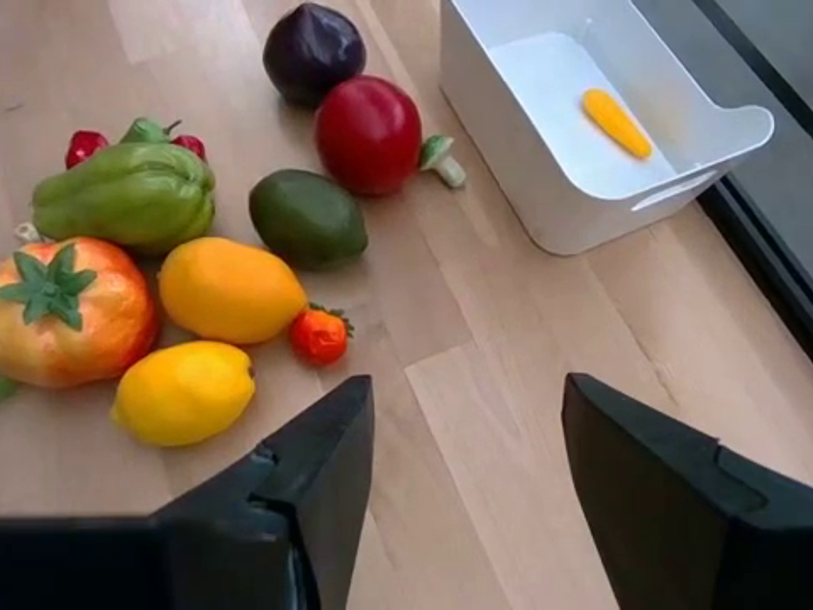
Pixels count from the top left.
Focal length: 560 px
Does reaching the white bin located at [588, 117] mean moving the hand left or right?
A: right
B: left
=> A
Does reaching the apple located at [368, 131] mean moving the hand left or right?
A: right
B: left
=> B
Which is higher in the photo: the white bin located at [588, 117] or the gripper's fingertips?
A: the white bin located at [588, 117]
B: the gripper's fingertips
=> A
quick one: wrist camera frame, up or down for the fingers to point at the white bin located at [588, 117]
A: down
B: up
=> B
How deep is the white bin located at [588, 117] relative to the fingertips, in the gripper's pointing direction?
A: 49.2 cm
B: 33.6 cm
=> B
